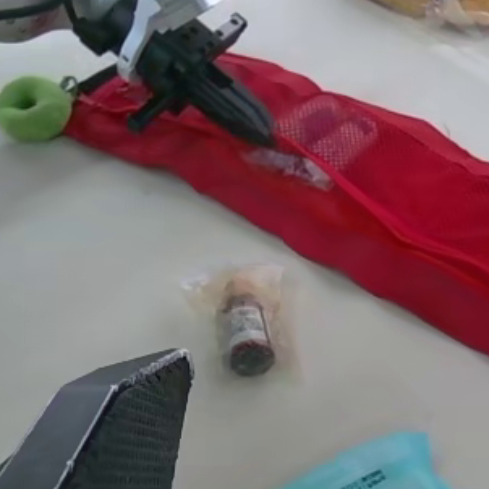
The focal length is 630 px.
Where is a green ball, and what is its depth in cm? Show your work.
Position in the image: (31, 109)
Edge pixels: (2, 89), (61, 129)
Size in pixels = sqrt((61 - 2)^2 + (129 - 89)^2) = 71 px
Actual size: about 5.6 cm
Distance = focal length * actual size / size in pixels = 630 * 5.6 / 71 = 49.7 cm
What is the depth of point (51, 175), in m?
0.468
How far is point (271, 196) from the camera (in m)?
0.456
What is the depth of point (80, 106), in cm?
50.2
